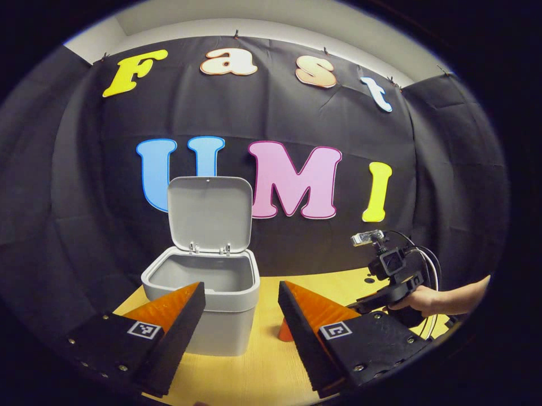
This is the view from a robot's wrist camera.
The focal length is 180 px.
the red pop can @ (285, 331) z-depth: 37 cm
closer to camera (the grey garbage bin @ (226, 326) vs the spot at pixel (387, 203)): The grey garbage bin @ (226, 326)
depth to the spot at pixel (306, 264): 76 cm
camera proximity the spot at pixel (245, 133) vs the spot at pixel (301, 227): The spot at pixel (245, 133)
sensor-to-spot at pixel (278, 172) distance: 65 cm
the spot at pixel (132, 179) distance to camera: 54 cm
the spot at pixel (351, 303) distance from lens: 55 cm
